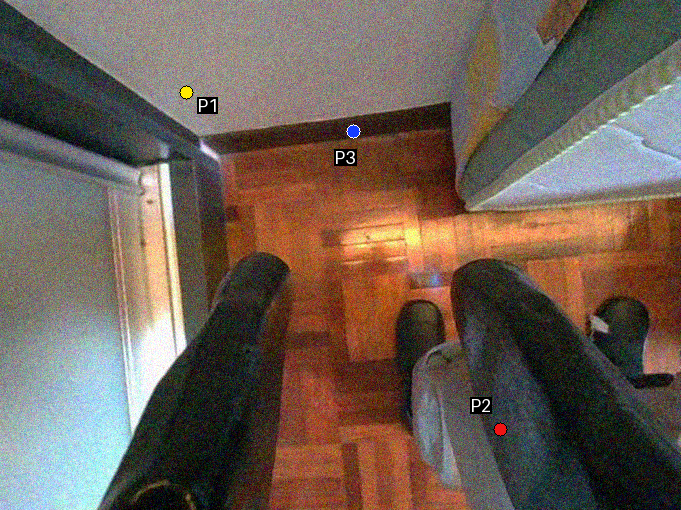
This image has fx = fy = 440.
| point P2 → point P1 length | 48 cm. |
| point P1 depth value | 46 cm. |
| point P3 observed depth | 65 cm. |
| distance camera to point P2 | 8 cm. |
